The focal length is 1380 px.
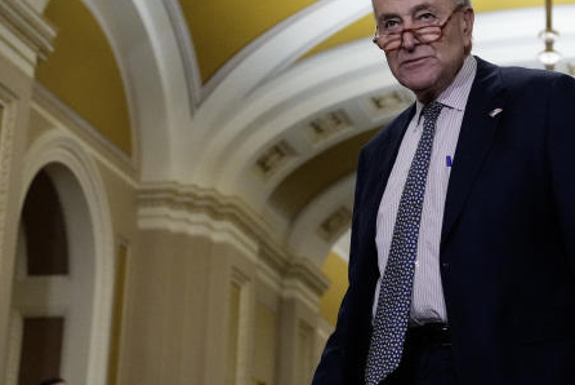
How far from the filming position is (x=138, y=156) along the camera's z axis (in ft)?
34.5

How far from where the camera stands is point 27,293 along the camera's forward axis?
9625 mm

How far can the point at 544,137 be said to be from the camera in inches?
92.4

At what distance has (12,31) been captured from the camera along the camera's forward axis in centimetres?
721

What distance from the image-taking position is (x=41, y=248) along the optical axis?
9704 millimetres

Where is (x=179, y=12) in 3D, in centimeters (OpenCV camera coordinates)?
(-76, -128, 982)

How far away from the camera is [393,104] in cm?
1151

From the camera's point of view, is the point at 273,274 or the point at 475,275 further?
the point at 273,274

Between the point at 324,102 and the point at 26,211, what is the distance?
260cm

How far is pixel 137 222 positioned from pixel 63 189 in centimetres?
120

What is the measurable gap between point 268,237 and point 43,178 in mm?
3074

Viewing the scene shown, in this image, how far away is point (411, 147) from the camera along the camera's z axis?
2.56 meters

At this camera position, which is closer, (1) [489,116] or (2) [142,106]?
(1) [489,116]

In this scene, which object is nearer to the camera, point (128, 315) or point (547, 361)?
point (547, 361)

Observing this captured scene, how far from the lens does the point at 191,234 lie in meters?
10.7

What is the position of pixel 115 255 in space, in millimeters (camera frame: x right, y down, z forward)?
(-1235, 448, 10015)

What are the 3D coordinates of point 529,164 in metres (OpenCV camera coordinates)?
(0.41, -0.05, 2.33)

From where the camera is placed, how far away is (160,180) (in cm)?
1053

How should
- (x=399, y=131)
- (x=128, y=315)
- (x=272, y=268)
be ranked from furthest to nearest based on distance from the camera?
(x=272, y=268)
(x=128, y=315)
(x=399, y=131)

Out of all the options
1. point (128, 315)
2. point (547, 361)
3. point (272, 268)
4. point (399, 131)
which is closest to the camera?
point (547, 361)

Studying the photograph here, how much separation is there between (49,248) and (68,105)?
3.68ft

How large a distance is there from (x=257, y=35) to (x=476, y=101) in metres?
7.77

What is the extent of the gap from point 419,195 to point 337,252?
50.6 ft
